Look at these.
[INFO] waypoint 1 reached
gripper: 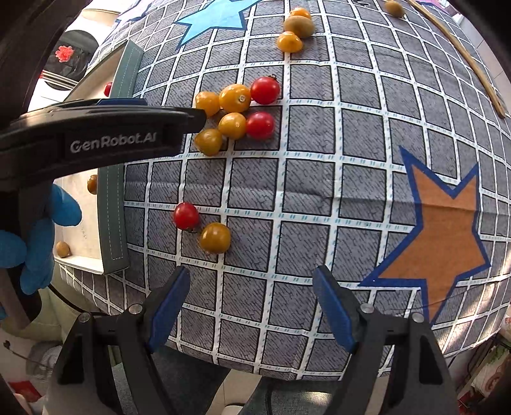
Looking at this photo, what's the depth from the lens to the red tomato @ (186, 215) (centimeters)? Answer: Maybe 15.4 cm.
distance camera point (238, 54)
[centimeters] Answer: It's 14.2 cm away.
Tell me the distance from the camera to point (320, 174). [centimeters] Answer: It's about 13.2 cm away.
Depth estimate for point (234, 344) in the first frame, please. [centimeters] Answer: Its depth is about 15.9 cm.
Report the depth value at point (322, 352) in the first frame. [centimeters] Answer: Around 13.7 cm.
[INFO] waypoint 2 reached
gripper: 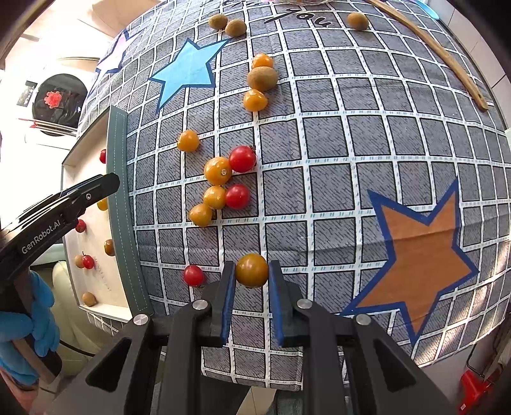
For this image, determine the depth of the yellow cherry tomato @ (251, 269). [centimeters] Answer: The camera is 11.4 cm from the yellow cherry tomato @ (251, 269).
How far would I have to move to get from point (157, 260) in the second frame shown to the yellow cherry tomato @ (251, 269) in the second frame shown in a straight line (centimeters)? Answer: That's roughly 13.7 cm.
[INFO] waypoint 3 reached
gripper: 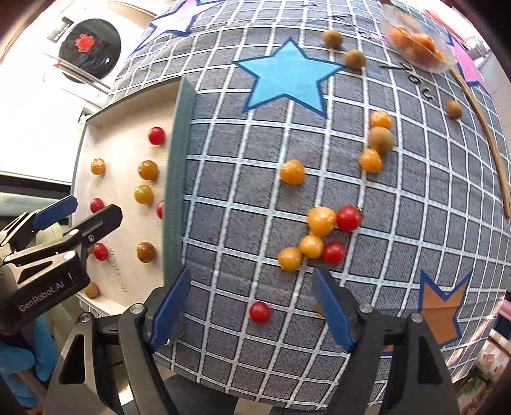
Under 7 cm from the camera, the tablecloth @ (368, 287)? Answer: nope
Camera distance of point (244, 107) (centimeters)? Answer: It's roughly 18.5 cm from the lens.
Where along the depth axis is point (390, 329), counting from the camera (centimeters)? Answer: It's about 5.5 cm away.
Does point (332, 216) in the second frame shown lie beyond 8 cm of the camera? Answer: yep
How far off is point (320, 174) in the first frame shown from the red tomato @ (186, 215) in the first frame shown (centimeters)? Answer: Close to 10.8 cm.
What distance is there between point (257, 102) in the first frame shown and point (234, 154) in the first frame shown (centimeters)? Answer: Straight line: 4.8 cm.
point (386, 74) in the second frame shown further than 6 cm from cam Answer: yep
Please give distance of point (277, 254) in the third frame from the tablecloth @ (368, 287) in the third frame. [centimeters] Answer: Best guess: 9.4 cm.
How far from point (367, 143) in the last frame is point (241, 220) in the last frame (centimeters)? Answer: It's about 14.4 cm.
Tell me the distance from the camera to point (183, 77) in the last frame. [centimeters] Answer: I'd say 16.5 cm.
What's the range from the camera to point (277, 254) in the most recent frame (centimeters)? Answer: 17.3 cm from the camera.
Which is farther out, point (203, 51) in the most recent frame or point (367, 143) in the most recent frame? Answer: Looks like point (203, 51) in the most recent frame.
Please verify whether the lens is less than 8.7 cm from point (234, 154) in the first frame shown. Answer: nope
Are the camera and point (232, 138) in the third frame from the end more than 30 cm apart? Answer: nope
